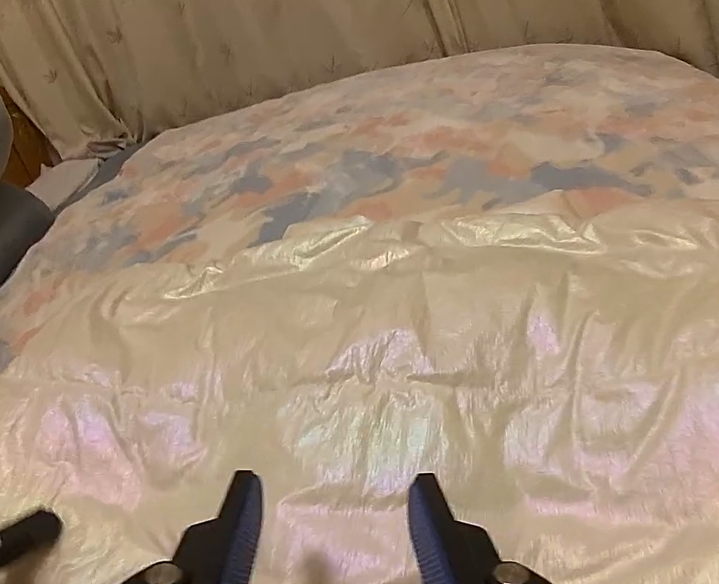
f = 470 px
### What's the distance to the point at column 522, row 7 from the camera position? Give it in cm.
125.5 centimetres

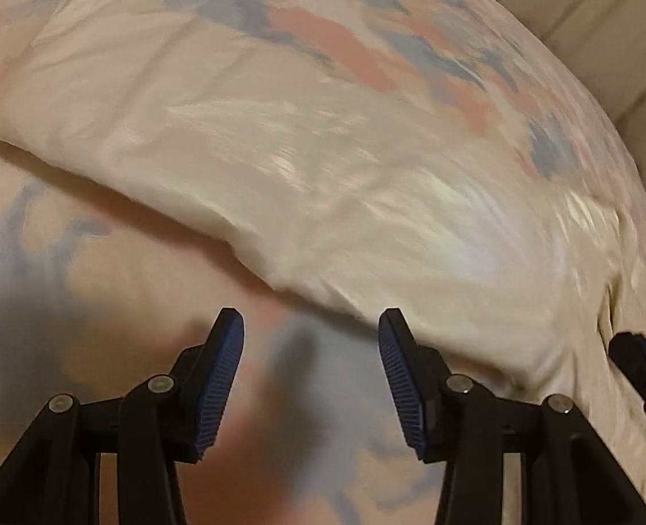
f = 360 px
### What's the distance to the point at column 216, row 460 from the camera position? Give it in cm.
12.6 centimetres

